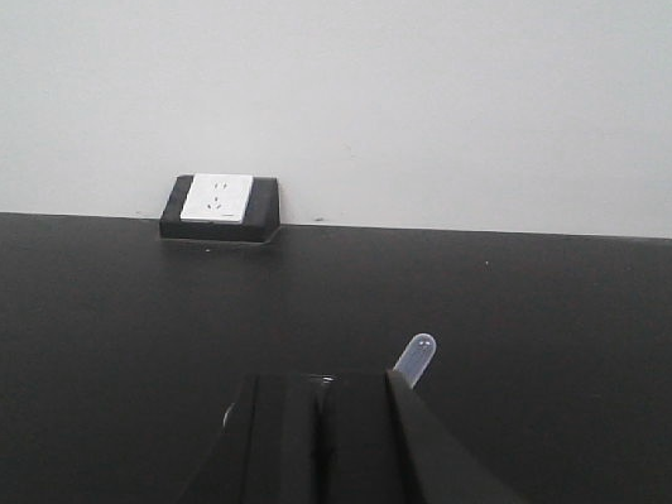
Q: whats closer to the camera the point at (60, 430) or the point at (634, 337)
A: the point at (60, 430)
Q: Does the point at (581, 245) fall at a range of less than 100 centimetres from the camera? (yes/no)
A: yes
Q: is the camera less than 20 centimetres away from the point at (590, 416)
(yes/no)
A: no
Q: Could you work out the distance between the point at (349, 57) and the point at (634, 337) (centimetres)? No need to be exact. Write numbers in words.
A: forty-seven centimetres
